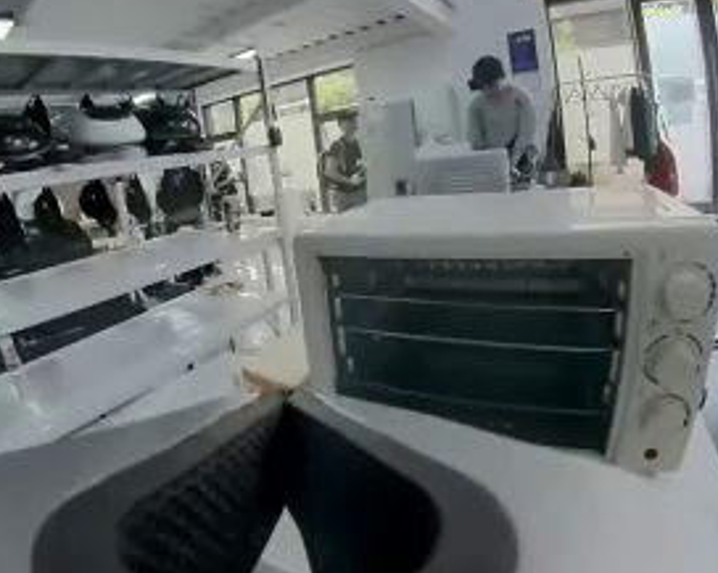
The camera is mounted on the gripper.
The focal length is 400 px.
**Tell me the distance between the camera and pixel (439, 347).
a. 0.11 m b. 0.95 m c. 0.22 m d. 0.46 m**
d.

**Tell me the distance between the camera and pixel (201, 244).
a. 1.84 m b. 3.39 m c. 6.21 m**
a.

**Tell me the distance between the camera and pixel (172, 215).
a. 2.20 m b. 4.10 m c. 1.18 m d. 0.63 m**
a.

**Tell me the distance between the camera and pixel (405, 83).
a. 4.52 m b. 6.85 m**
a.

**Tell me the distance between the camera and pixel (51, 159).
a. 2.11 m b. 0.27 m c. 0.54 m d. 1.07 m**
d.

**Tell me the distance between the camera and pixel (146, 38).
a. 3.36 m b. 2.21 m**
a.

